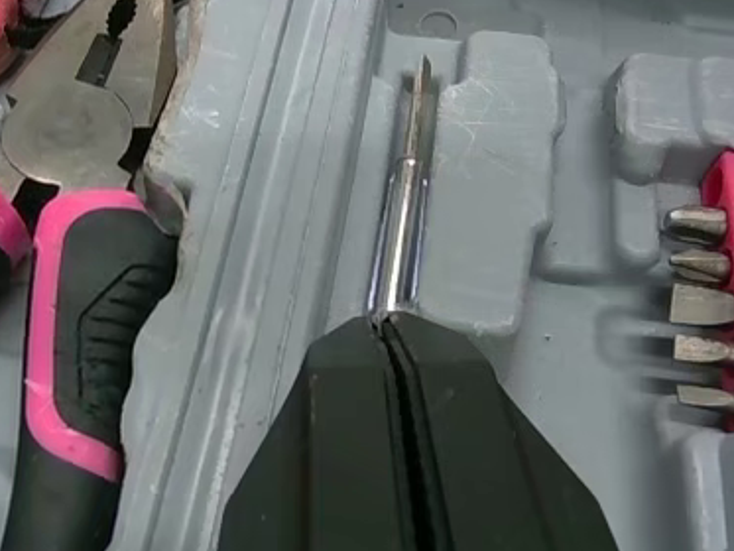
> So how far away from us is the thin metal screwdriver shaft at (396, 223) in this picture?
Around 12.1 cm.
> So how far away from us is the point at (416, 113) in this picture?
Around 13.6 cm.
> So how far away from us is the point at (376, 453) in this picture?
Around 6.8 cm.
